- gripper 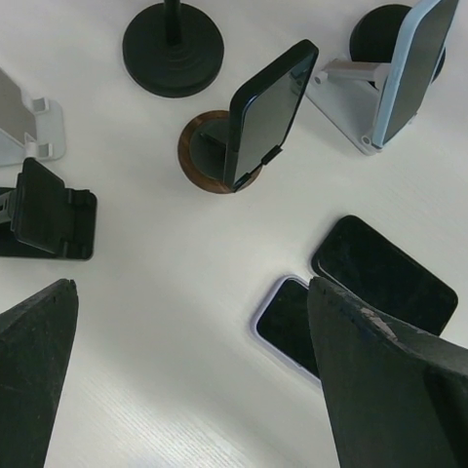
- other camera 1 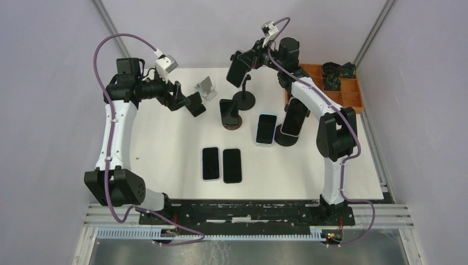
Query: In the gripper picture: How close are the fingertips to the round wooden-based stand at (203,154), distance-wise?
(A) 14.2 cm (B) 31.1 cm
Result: B
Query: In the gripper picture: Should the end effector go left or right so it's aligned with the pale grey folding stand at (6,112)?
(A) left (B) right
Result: A
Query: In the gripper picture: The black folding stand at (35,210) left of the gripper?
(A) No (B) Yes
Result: B
